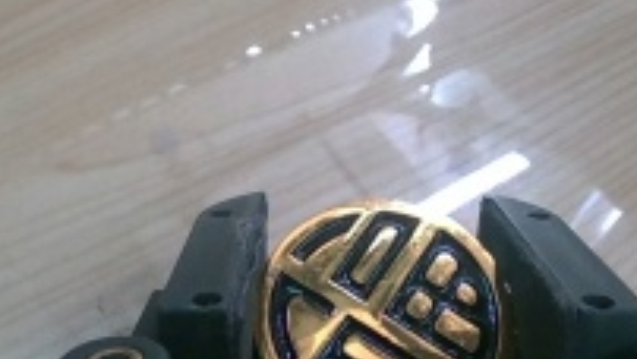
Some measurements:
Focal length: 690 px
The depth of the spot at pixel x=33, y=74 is 15 centimeters.
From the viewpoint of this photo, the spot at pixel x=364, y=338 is 9 centimeters away.
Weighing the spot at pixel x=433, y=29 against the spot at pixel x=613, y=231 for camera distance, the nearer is the spot at pixel x=613, y=231.
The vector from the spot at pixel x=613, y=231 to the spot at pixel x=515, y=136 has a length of 3 centimeters.
